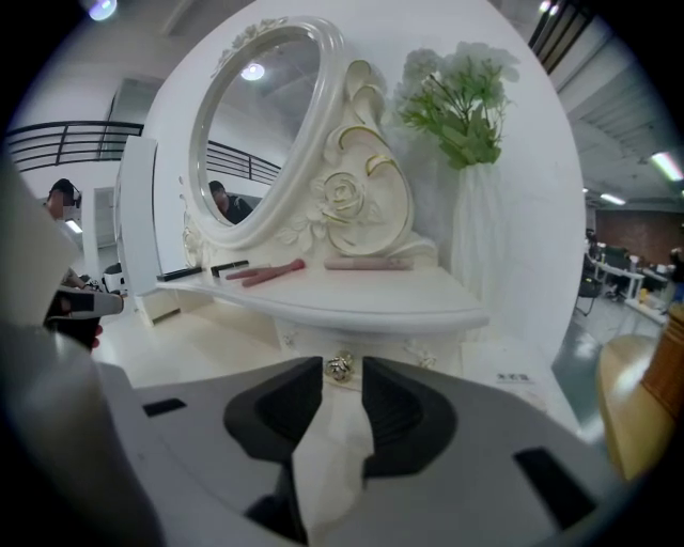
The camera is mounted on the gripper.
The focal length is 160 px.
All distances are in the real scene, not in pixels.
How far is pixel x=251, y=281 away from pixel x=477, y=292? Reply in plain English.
In the real scene, pixel x=251, y=281 and pixel x=477, y=292 are separated by 10.2 inches, point to point.

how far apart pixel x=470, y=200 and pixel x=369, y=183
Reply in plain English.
Going straight from pixel x=470, y=200 to pixel x=369, y=183 covers 4.8 inches.

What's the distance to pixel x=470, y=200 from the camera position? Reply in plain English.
The distance from the camera to pixel x=470, y=200 is 5.3 inches.

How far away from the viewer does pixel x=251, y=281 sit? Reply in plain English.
The camera is separated from pixel x=251, y=281 by 7.0 inches.

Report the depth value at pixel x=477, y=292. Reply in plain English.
Measured from the camera, pixel x=477, y=292 is 5.8 inches away.

